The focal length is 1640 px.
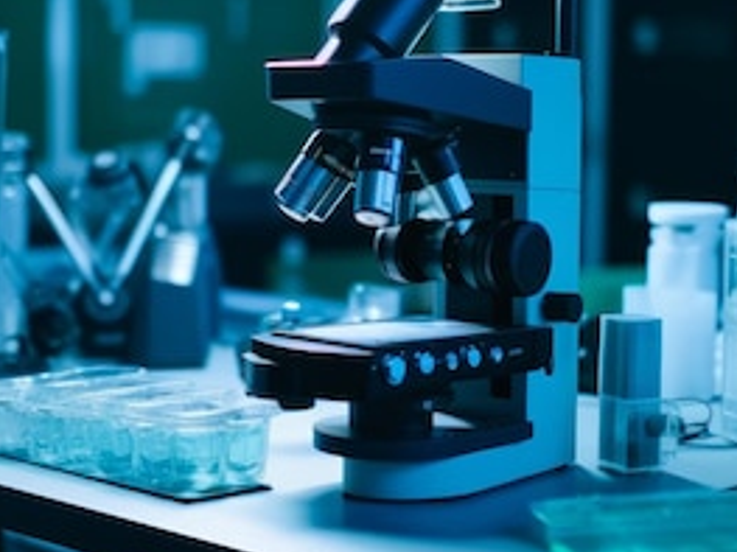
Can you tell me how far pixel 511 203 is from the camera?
1.23m

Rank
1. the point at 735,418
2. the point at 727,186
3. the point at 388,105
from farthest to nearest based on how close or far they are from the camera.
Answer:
the point at 727,186, the point at 735,418, the point at 388,105

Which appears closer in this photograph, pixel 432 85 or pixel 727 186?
pixel 432 85

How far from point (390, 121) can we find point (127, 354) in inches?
30.9

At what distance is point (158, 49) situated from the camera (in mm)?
5008

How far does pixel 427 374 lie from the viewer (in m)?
1.10

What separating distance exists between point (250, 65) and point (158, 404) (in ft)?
13.6

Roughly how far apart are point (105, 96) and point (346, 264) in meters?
0.89

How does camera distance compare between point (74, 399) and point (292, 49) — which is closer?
point (74, 399)

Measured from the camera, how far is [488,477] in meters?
1.17

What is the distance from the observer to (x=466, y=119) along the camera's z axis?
45.4 inches

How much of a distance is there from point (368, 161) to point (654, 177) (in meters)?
4.48

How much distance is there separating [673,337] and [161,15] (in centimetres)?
369

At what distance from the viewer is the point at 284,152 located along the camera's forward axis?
5.29m

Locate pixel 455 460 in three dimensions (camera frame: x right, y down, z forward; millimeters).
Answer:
(60, 128, 1136)

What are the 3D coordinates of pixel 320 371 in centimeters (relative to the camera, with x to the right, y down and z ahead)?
(-3, 6, 108)

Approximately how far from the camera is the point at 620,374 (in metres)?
1.24

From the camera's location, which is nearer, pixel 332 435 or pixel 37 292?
pixel 332 435

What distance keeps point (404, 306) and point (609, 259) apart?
391cm

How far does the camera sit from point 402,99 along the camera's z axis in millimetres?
1072

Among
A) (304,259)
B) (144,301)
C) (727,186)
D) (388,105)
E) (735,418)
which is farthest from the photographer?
(727,186)

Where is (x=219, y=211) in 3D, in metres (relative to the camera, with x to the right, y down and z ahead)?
(-0.38, -0.16, 4.18)

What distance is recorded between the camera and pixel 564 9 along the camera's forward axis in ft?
4.22
